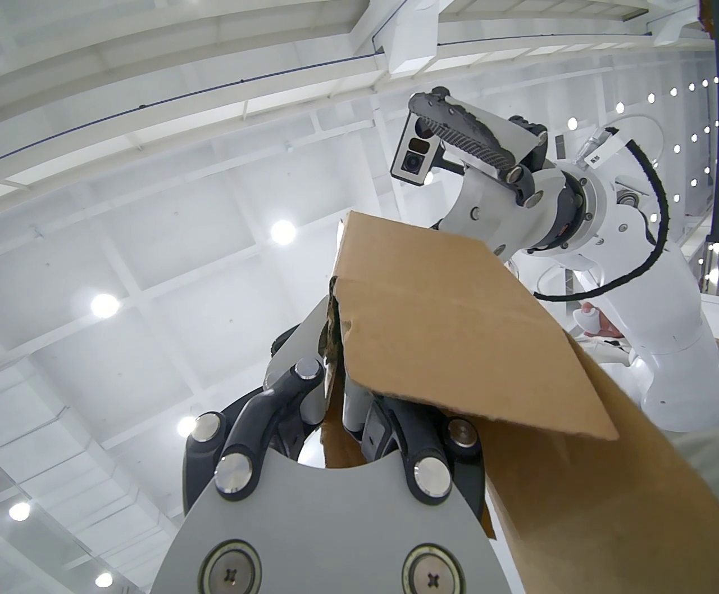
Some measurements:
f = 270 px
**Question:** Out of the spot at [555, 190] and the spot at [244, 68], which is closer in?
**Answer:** the spot at [555, 190]

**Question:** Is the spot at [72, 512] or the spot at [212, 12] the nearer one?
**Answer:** the spot at [212, 12]

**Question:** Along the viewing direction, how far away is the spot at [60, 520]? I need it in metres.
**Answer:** 3.74 m

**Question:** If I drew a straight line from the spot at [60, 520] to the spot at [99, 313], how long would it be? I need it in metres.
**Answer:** 3.72 m

